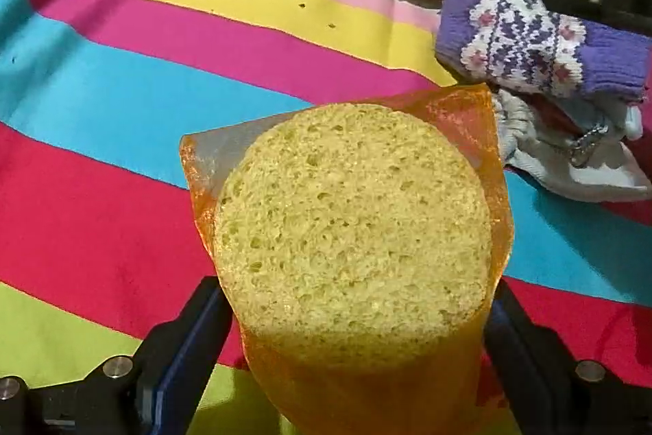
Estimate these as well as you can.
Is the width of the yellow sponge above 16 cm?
No

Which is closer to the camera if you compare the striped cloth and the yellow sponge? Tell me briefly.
Going with the yellow sponge.

